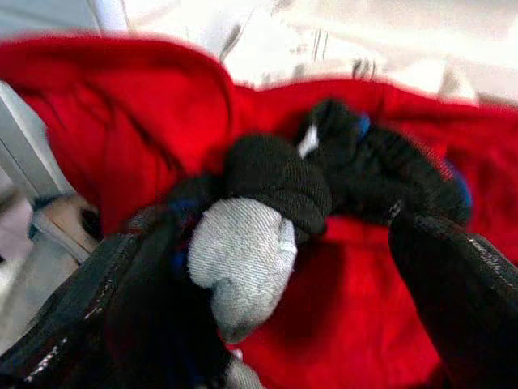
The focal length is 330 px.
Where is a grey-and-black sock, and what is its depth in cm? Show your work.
Pixel: (251, 242)
Edges: (207, 210), (293, 264)
Size in the image = sqrt((293 - 207)**2 + (264 - 210)**2) = 102 px
Actual size ~ 2.8 cm
Distance from the camera = focal length * actual size / size in the image = 330 * 2.8 / 102 = 9.1 cm
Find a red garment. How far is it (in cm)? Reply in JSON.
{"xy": [106, 121], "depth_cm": 13.5}
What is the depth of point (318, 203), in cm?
10.1
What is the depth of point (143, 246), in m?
0.07
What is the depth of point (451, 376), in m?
0.07
